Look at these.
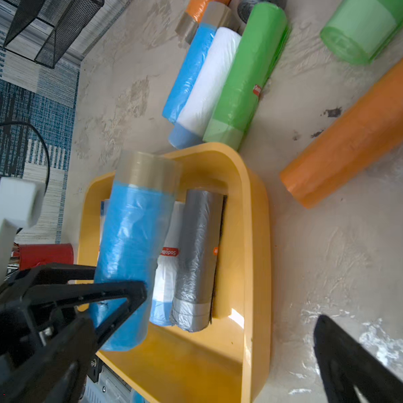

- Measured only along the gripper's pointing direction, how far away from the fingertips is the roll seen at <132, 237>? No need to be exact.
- Roughly 3 inches ahead of the tips.
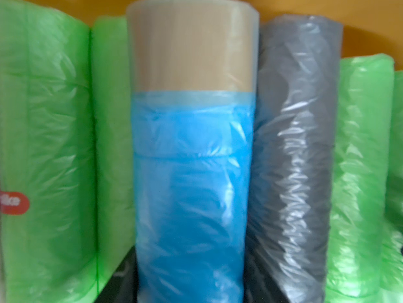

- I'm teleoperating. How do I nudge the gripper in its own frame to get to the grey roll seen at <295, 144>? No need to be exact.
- 2 inches right, 2 inches up and 0 inches forward in the hand's frame.
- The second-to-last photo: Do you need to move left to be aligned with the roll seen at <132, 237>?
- yes
